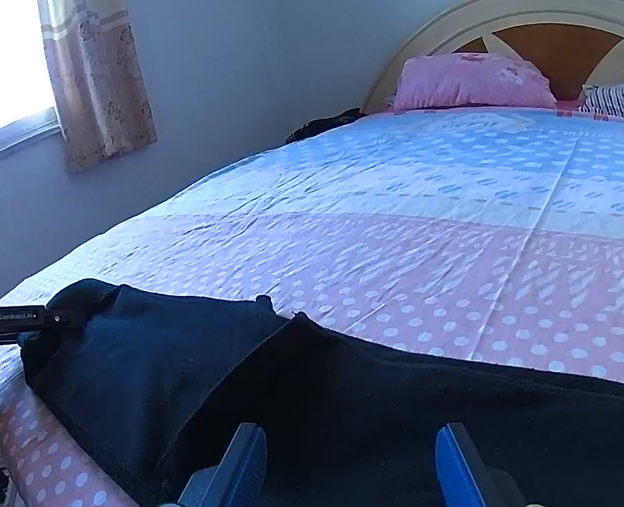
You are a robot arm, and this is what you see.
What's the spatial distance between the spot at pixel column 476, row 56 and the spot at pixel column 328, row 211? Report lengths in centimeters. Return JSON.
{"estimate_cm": 123.4}
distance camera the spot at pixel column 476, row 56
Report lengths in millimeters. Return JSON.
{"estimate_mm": 1366}
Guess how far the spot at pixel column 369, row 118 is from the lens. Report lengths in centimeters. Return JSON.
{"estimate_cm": 148.3}
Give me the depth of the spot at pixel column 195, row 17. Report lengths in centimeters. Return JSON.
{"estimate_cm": 173.1}
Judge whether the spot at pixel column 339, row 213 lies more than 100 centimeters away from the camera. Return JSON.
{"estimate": false}
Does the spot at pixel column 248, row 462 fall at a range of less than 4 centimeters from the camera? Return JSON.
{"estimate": false}
